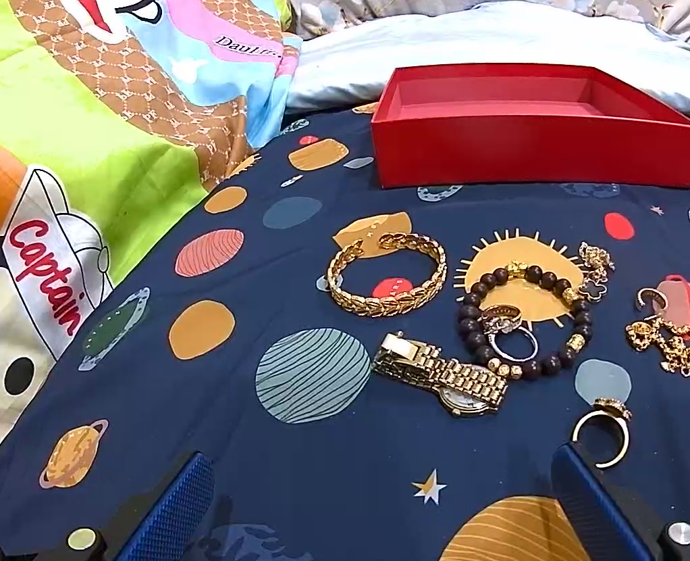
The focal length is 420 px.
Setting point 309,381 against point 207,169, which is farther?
point 207,169

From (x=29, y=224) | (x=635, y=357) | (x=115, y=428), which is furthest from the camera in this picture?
(x=29, y=224)

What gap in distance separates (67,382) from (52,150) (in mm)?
164

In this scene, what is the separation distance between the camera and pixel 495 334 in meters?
0.16

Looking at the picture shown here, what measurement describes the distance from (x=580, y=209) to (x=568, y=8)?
1.16 meters

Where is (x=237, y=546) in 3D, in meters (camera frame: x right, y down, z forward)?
(-0.037, 0.085, 0.112)

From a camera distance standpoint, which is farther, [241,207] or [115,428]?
[241,207]

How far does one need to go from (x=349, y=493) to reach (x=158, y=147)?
1.034ft

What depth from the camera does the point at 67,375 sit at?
0.20 metres

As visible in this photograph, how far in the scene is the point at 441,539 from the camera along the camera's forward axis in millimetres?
104

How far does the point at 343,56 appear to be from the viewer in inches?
24.28

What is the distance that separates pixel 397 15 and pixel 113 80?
102.7 centimetres

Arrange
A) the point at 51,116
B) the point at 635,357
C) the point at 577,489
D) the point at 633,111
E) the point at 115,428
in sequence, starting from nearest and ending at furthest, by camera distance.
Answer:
1. the point at 577,489
2. the point at 635,357
3. the point at 115,428
4. the point at 51,116
5. the point at 633,111

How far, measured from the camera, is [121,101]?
337 millimetres

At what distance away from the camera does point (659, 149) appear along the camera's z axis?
0.715 feet

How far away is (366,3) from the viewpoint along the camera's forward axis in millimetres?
1067

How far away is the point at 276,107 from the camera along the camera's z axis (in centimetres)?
48.5

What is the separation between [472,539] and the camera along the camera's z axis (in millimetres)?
101

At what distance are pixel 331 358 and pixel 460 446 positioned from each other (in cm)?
6.6

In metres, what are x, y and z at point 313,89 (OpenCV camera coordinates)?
(-0.043, -0.242, 0.486)

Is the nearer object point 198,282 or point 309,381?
point 309,381

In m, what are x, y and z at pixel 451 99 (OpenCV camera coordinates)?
(0.119, -0.215, 0.443)

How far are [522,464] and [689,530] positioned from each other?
6.8 centimetres
